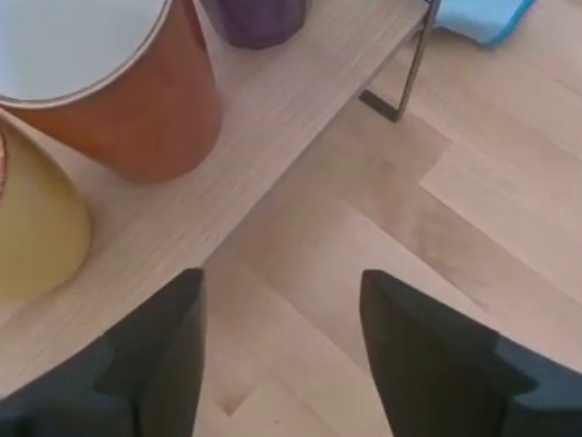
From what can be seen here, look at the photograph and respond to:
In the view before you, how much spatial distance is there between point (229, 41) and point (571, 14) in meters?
0.32

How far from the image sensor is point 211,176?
284 millimetres

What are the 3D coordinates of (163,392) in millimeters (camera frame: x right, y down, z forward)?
(-17, 23, 66)

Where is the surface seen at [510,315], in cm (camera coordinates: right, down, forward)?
(16.1, 7.1, 39.1)

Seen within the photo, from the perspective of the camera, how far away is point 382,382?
0.318 ft

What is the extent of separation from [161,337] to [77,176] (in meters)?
0.25

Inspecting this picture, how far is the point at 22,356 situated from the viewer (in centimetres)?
26.5

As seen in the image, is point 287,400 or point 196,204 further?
point 287,400

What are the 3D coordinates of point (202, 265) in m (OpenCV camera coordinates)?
(-0.048, 0.025, 0.274)

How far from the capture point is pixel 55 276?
0.25 m

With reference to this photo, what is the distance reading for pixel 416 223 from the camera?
1.362 ft

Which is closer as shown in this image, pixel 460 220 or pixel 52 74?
pixel 52 74

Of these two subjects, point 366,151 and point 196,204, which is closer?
point 196,204

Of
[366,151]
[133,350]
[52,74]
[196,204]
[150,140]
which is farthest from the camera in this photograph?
[366,151]

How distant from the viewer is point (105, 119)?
191mm

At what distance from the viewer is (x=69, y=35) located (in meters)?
0.18

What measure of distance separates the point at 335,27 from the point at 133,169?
0.477 ft

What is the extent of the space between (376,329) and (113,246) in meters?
0.21

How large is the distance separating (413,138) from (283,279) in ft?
0.52

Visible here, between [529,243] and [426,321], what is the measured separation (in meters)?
0.36

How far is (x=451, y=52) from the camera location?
17.77 inches

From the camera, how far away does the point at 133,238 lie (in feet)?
0.91

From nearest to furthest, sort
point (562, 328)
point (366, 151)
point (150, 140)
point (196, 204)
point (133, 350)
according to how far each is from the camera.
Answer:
point (133, 350) → point (150, 140) → point (196, 204) → point (562, 328) → point (366, 151)
